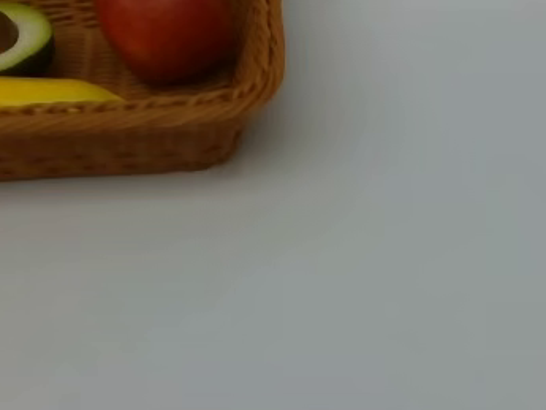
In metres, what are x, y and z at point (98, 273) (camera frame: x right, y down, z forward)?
(-0.090, 0.035, 0.494)

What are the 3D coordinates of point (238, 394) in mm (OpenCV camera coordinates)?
(-16, 87, 434)

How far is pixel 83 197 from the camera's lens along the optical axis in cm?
53.7

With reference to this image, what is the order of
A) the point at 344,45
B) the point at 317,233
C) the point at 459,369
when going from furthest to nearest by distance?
the point at 344,45, the point at 317,233, the point at 459,369

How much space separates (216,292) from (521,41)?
0.914 feet

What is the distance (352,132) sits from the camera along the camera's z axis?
56.5 cm

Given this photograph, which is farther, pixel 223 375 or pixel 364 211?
pixel 364 211

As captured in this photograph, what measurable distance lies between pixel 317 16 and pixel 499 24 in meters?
0.121

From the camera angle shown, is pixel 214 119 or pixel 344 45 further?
pixel 344 45

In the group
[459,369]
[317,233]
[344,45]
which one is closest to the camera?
[459,369]

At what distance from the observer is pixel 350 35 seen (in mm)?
637

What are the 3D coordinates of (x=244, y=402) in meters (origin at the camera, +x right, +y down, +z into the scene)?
(-0.013, 0.090, 0.431)

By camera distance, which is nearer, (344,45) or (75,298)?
(75,298)

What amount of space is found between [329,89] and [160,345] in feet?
0.711

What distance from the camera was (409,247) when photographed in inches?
19.49

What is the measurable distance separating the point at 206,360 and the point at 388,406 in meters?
0.089

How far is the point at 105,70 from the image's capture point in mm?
607

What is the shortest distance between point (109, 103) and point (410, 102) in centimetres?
19.1

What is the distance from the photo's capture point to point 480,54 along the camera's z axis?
614mm

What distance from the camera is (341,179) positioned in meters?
0.536

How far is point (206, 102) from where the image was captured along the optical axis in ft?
1.605

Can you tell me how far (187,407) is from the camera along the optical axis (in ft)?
1.412

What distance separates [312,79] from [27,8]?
0.179 m
